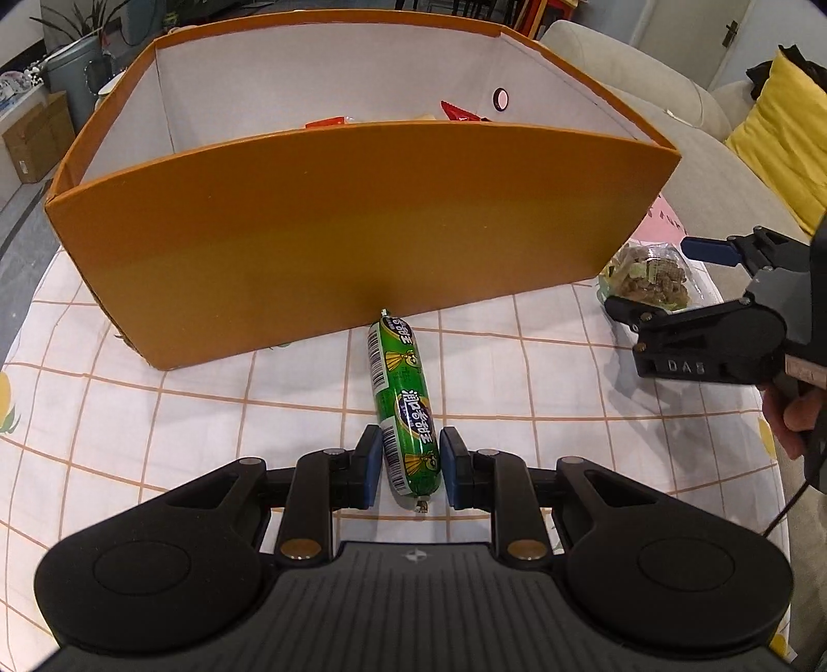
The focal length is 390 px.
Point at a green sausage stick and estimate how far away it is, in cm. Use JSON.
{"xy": [406, 409], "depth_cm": 15.3}
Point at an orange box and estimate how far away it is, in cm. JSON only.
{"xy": [362, 233], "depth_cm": 14.5}
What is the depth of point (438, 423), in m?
0.186
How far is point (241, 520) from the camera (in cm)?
7.2
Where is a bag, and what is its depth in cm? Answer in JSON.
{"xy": [649, 277], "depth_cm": 23.7}
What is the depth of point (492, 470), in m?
0.104
